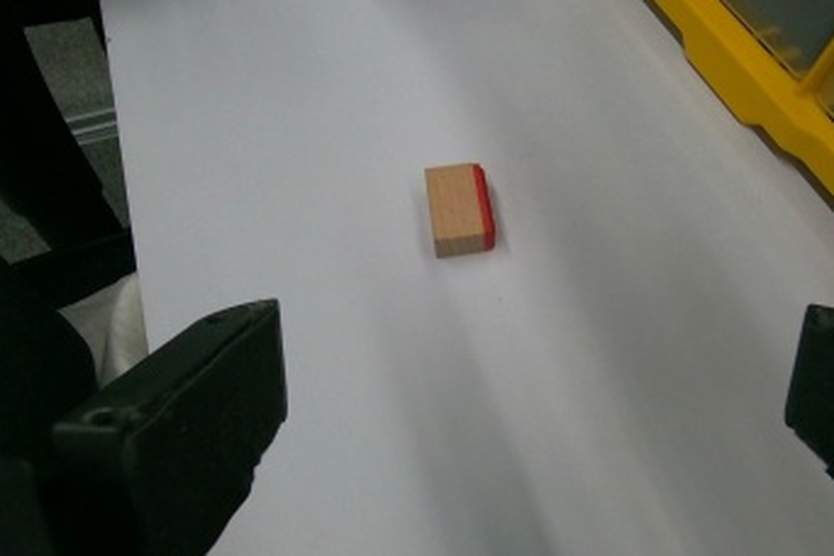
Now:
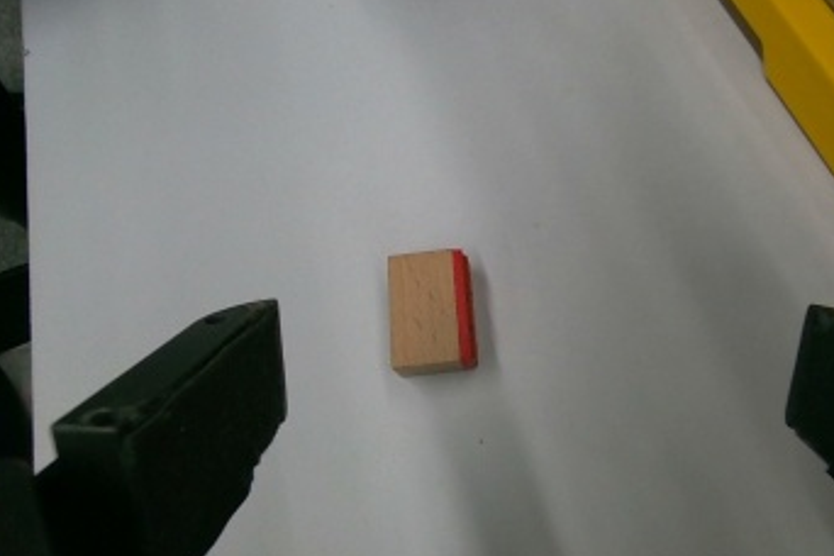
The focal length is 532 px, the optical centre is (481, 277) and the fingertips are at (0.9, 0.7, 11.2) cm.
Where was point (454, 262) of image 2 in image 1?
[474, 172]
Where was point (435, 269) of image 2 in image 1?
[460, 176]
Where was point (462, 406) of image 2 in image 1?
[484, 275]
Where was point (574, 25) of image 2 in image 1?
[545, 23]
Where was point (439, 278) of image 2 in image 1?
[464, 182]
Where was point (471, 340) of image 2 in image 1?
[491, 221]
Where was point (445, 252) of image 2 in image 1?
[467, 165]
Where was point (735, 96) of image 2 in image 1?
[665, 70]
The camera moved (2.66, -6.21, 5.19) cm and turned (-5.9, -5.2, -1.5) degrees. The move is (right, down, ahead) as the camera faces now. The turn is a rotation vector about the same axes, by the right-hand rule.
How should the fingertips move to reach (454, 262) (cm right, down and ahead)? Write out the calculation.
Match in image 1: (474, 172)
Lens distortion: small
Corrected for the turn = (474, 172) rotated by (5.9, 5.2, 1.5) degrees = (526, 114)
Disparity in y = 114 − 262 = -148 px
Pixels from centre = 114 − 277 = -163 px
Depth = (focal length × move down − pixels from centre × move ahead) ÷ disparity = (532 × (-6.21) − (-163) × 5.19) ÷ (-148) = (-3303.72 − (-845.97)) ÷ (-148) = -2457.75 ÷ (-148) = 16.6 cm
Right of the camera = (x − centre x) × depth ÷ focal length = (454 − 481) × 16.6 ÷ 532 = -0.8 cm
Down from the camera = (y − centre y) × depth ÷ focal length = (262 − 277) × 16.6 ÷ 532 = -0.5 cm
Offset = (right, down, depth) − fingertips = (-0.8, -0.5, 16.6) − (0.9, 0.7, 11.2) = (-1.7, -1.2, 5.4) cm
Would the fingertips close on that exact spot? no
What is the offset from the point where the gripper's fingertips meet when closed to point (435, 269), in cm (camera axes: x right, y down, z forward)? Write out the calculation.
Match in image 1: (460, 176)
Lens distortion: small
Corrected for the turn = (460, 176) rotated by (5.9, 5.2, 1.5) degrees = (512, 118)
Disparity in y = 118 − 269 = -151 px
Pixels from centre = 118 − 277 = -159 px
Depth = (focal length × move down − pixels from centre × move ahead) ÷ disparity = (532 × (-6.21) − (-159) × 5.19) ÷ (-151) = (-3303.72 − (-825.21)) ÷ (-151) = -2478.51 ÷ (-151) = 16.4 cm
Right of the camera = (x − centre x) × depth ÷ focal length = (435 − 481) × 16.4 ÷ 532 = -1.4 cm
Down from the camera = (y − centre y) × depth ÷ focal length = (269 − 277) × 16.4 ÷ 532 = -0.2 cm
Offset = (right, down, depth) − fingertips = (-1.4, -0.2, 16.4) − (0.9, 0.7, 11.2) = (-2.3, -0.9, 5.2) cm
Would the fingertips close on that exact spot? no
